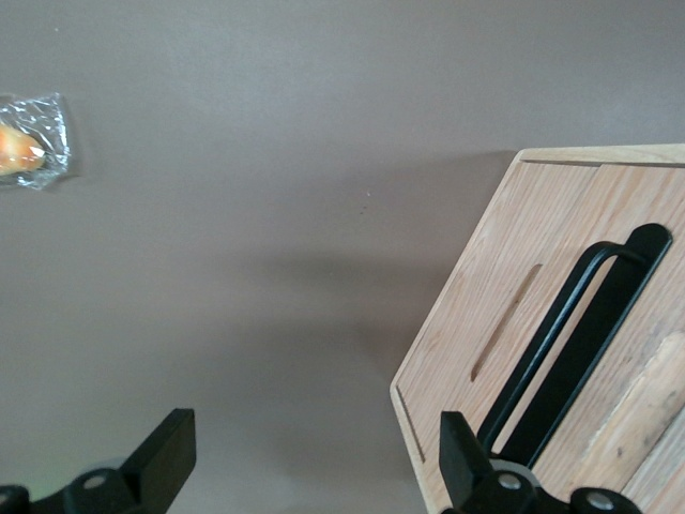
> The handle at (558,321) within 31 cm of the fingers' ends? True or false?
true
